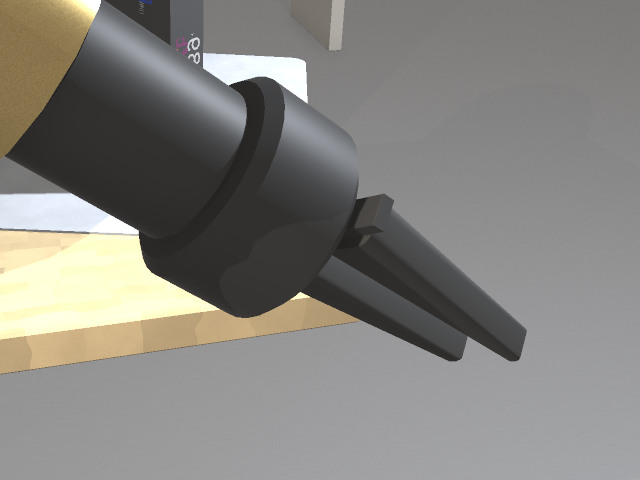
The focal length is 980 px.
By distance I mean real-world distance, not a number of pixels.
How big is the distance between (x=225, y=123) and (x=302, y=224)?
0.043m

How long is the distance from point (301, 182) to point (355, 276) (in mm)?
93

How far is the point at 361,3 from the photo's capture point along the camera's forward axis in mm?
3434

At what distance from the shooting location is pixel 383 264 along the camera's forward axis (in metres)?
0.359

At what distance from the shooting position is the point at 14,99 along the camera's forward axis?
283mm

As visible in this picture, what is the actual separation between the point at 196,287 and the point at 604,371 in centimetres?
136.4

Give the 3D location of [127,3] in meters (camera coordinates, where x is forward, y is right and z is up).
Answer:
(0.689, -0.135, 0.166)

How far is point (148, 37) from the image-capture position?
322 millimetres

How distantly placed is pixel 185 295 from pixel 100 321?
57 mm

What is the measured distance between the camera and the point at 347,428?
143.3cm

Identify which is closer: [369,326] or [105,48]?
[105,48]

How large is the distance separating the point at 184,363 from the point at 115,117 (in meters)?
1.270

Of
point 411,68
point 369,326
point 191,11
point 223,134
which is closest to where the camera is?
point 223,134

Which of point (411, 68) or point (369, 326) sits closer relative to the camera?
point (369, 326)

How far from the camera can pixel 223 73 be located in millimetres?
970

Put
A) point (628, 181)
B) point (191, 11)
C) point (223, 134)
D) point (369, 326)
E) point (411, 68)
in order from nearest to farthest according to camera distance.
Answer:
point (223, 134), point (191, 11), point (369, 326), point (628, 181), point (411, 68)

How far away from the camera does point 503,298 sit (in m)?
1.776

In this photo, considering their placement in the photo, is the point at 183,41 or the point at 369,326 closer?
the point at 183,41

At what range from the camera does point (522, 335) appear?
0.423 meters

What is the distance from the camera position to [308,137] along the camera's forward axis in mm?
339

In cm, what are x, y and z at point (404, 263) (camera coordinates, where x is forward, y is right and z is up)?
(36.1, 3.1, -0.9)

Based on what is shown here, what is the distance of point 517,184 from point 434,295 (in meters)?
1.878

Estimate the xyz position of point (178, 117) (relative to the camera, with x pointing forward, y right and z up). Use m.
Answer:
(0.318, -0.046, 0.040)
